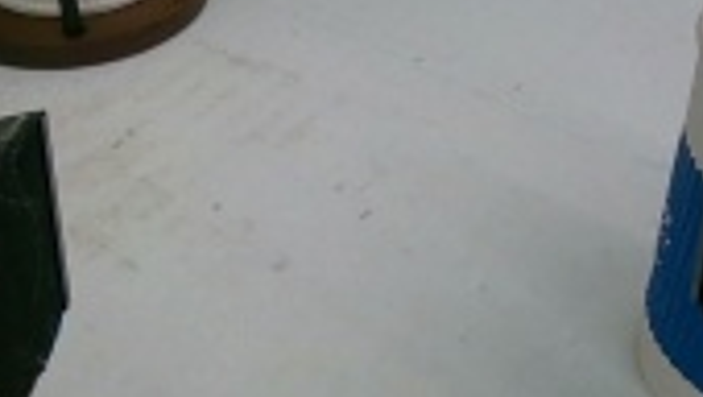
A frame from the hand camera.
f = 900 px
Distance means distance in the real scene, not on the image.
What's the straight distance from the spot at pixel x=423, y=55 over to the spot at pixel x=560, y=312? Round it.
13 centimeters
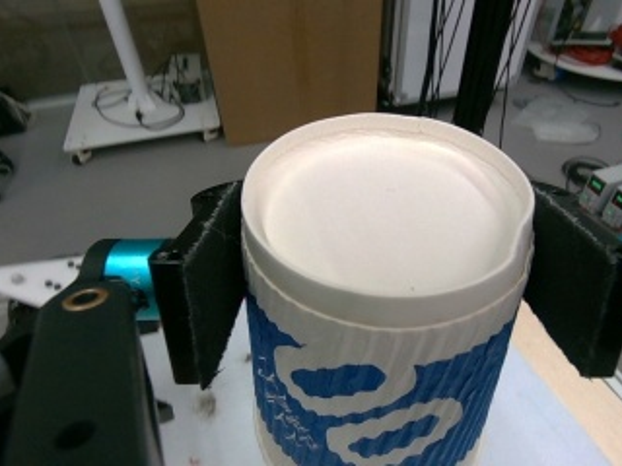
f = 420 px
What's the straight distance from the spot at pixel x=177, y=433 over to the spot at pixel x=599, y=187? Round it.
165 centimeters
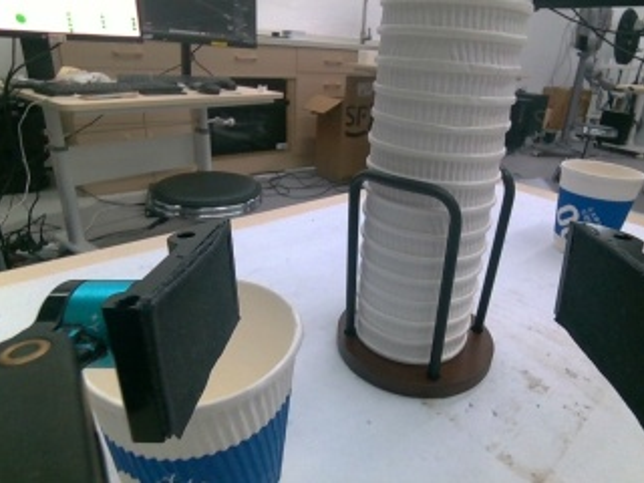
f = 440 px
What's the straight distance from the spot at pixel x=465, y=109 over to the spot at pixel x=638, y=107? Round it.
467 centimeters
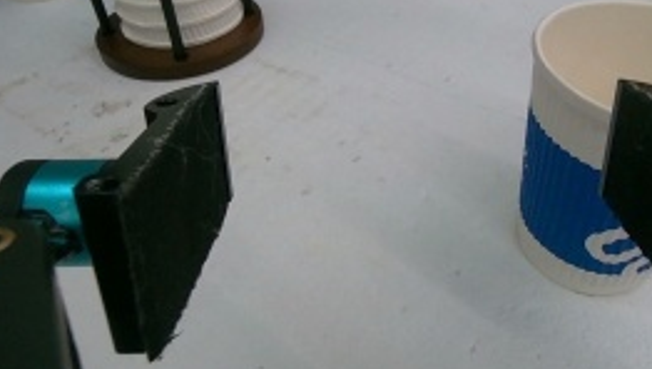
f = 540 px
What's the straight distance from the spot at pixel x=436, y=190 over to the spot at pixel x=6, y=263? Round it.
20 centimeters
